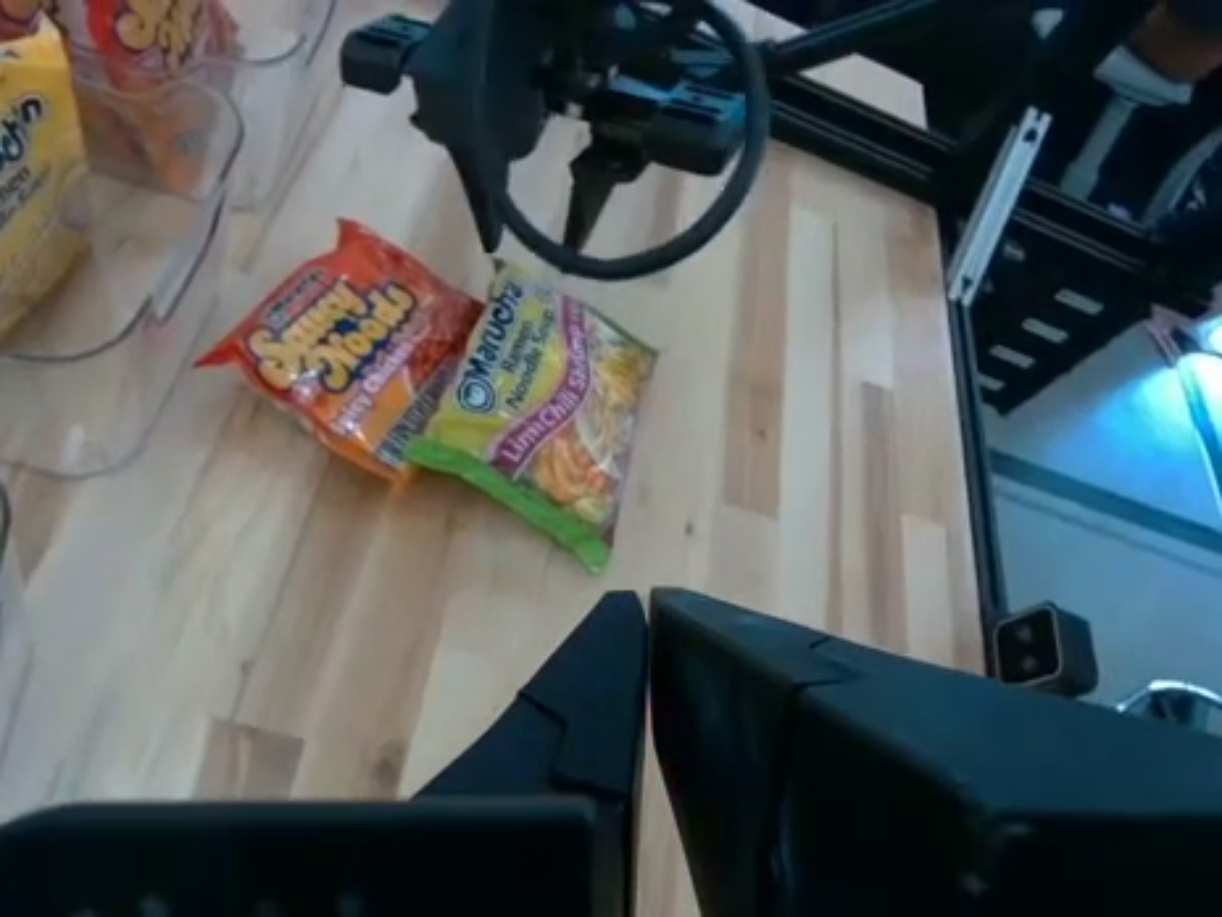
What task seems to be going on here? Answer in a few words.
Robot arms sorting noodle packets into bins
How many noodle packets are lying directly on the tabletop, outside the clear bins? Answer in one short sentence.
There are two noodle packets lying on the tabletop.
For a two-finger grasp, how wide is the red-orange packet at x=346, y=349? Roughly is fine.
about 100 mm
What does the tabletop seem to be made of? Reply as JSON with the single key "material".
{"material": "wood"}
